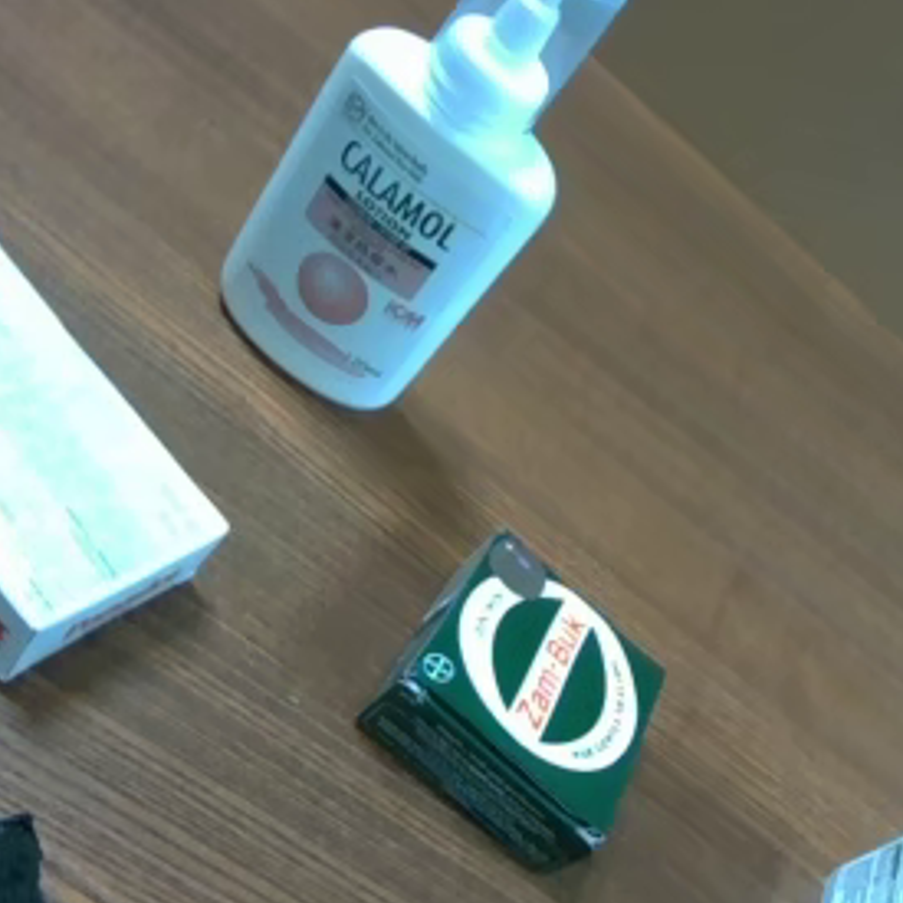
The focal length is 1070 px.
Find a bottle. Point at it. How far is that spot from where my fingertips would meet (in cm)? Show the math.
Where the fingertips would meet: at (553, 876), depth: about 9.5 cm
Bottle: at (405, 201), depth: about 26.0 cm
Ahead = object depth - fingertip depth = 26.0 - 9.5 = 16.5 cm
Right of the fingertips: about -3.8 cm
Down from the fingertips: about -10.6 cm
Straight-line distance = sqrt(ahead^2 + right^2 + down^2) = sqrt(16.5^2 + (-3.8)^2 + (-10.6)^2) = 20.0 cm
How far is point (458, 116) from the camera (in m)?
0.25
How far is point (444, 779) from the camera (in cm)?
25.5
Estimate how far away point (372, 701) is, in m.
0.25
